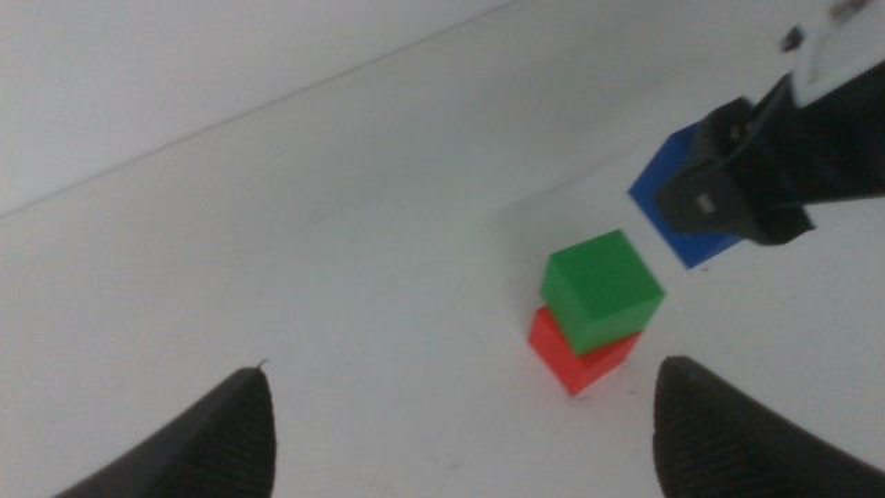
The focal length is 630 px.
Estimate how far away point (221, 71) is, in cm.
55.7
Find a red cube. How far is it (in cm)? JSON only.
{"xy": [575, 368], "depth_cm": 41.3}
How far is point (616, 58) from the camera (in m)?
0.644
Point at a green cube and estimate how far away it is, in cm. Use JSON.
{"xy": [600, 289], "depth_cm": 36.9}
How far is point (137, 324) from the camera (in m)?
0.482
